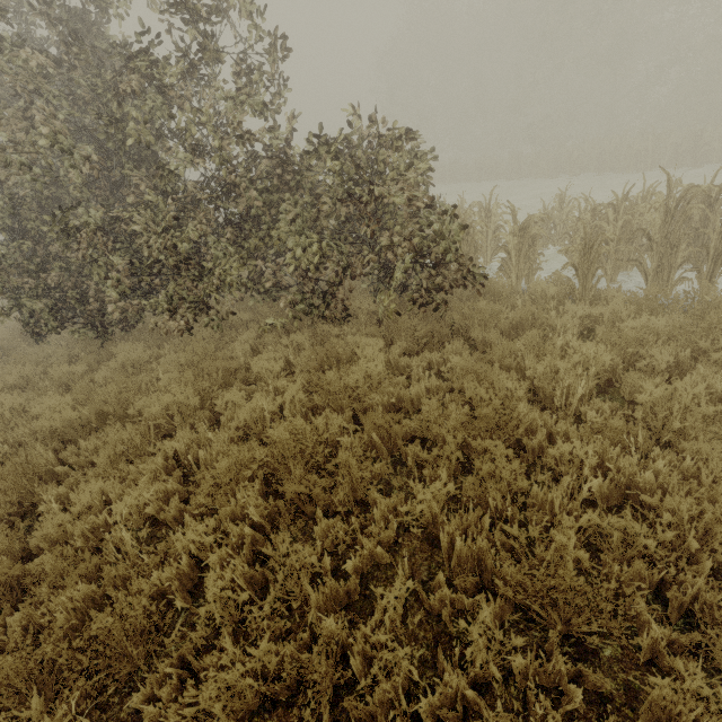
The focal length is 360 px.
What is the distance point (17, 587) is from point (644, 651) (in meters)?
4.86

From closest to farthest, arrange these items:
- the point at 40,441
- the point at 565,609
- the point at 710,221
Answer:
the point at 565,609, the point at 40,441, the point at 710,221

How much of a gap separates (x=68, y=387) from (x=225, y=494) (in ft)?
18.6

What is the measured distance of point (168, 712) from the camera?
7.21ft

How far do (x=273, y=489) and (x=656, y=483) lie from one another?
345 centimetres

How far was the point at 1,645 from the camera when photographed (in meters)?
2.93

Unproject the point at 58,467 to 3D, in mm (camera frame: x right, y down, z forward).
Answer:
(-3861, 1359, 4602)

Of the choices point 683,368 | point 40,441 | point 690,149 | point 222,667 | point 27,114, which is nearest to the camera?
point 222,667

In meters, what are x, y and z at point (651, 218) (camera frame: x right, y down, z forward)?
(4.96, -2.44, 6.17)

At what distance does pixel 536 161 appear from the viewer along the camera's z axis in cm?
2411

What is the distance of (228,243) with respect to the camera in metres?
5.82

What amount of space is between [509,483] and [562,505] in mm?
456

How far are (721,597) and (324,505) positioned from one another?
2906 mm

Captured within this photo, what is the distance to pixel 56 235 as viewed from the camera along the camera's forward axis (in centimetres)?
628

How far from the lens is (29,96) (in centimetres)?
541

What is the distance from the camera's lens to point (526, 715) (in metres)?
2.11

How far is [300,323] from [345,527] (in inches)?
188

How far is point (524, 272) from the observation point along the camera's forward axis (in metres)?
7.43

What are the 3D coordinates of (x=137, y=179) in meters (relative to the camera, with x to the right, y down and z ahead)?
(-3.71, -3.00, 5.98)

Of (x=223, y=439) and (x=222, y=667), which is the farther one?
(x=223, y=439)

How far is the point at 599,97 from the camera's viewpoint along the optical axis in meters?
31.5

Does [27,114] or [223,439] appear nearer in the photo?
[223,439]

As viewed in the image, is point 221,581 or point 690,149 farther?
point 690,149
